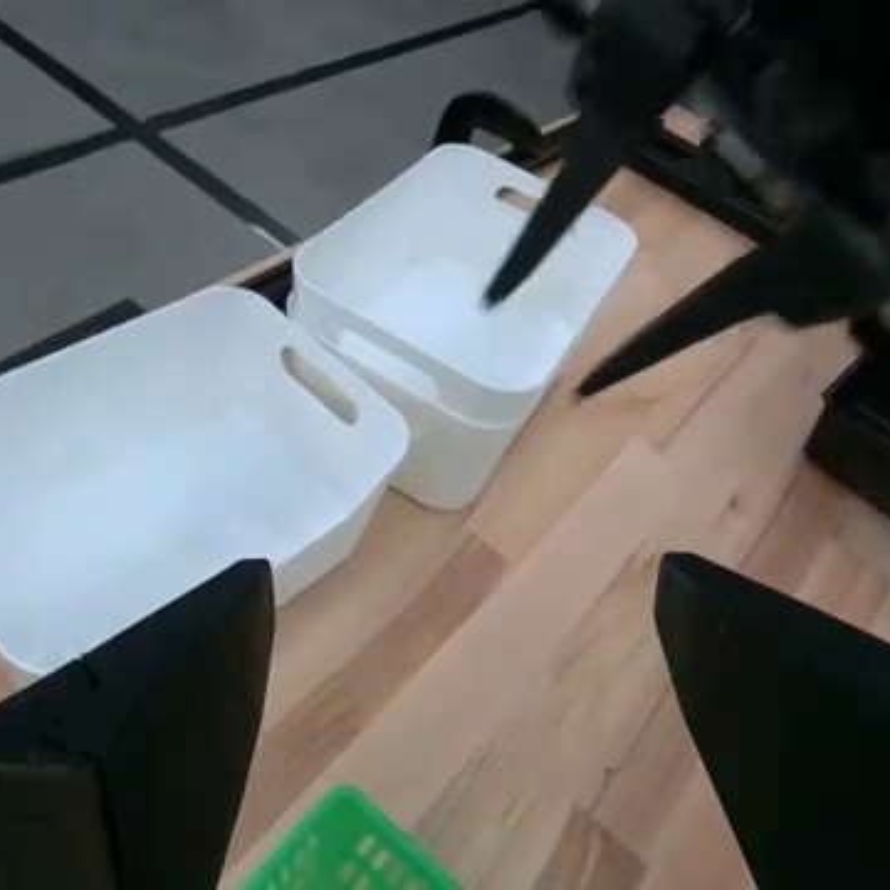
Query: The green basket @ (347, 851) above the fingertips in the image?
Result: No.
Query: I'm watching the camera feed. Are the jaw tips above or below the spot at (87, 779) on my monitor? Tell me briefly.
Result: The jaw tips appear above the spot at (87, 779) in the image.
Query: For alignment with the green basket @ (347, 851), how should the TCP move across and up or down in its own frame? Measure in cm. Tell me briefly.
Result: It's 2.7 centimetres to the left and 18.1 centimetres down.
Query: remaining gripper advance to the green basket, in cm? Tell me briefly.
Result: Looks like 12.8 centimetres.
